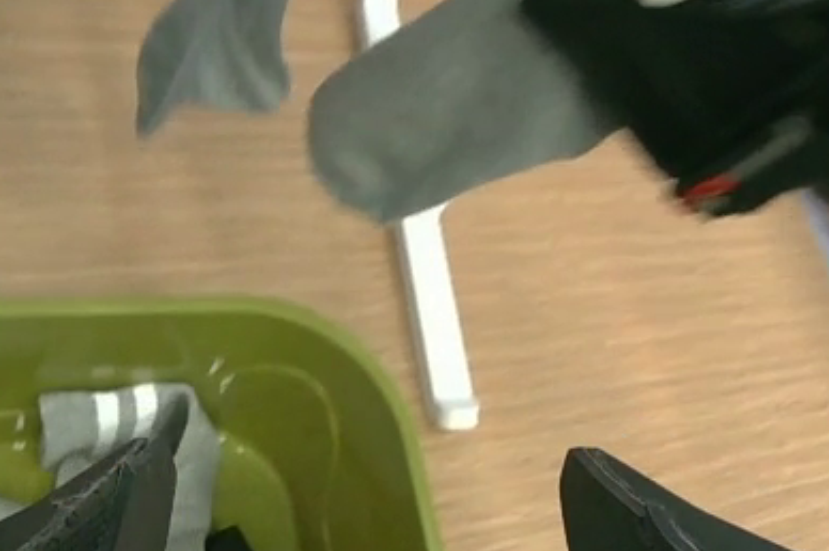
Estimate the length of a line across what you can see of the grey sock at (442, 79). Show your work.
Physical size ≈ 6.8 cm
Edge pixels: (420, 18), (480, 183)
Apparent size = √((480 - 420)² + (183 - 18)²) = 176 px
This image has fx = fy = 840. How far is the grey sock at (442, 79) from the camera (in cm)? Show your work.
Depth = focal length · physical size / apparent size = 840 · 6.8 / 176 = 32.5 cm
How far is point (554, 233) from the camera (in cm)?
68.6
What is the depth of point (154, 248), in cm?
54.3
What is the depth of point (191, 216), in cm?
56.1
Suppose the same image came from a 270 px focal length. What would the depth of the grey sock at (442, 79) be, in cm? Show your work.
Depth = focal length · physical size / apparent size = 270 · 6.8 / 176 = 10.4 cm
